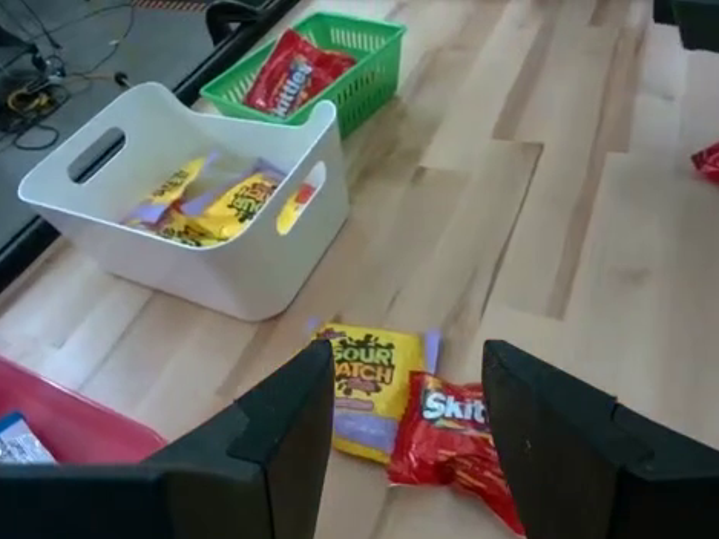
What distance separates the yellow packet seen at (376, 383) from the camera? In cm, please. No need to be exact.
26

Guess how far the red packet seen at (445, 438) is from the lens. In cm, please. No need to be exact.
23

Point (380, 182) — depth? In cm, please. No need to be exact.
39

